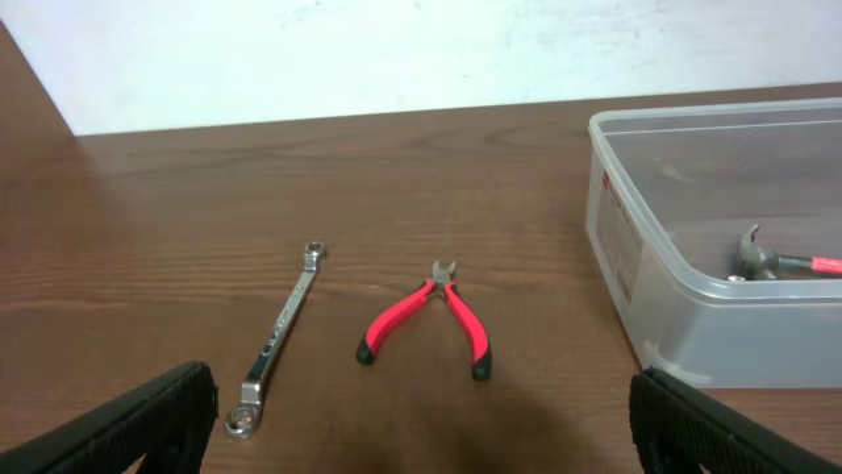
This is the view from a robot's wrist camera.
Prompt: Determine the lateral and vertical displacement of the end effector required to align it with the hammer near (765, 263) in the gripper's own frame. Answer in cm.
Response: 24.9 right, 8.0 down

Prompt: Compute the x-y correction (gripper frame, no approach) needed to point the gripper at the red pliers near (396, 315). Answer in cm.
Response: 1.9 left, 10.8 down

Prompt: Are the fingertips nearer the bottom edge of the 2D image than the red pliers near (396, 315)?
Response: yes

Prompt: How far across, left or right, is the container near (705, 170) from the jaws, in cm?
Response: 22.9 right

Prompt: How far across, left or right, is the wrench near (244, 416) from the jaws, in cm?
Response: 10.8 left

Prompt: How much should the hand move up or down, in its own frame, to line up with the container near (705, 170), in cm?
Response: 3.0 down

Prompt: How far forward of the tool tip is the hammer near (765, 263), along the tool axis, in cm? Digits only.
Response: 19.8

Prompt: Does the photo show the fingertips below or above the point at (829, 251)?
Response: below

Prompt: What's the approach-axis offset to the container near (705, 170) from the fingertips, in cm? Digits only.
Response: 26.3

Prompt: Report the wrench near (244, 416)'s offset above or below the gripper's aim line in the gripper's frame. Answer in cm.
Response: 13.7 down

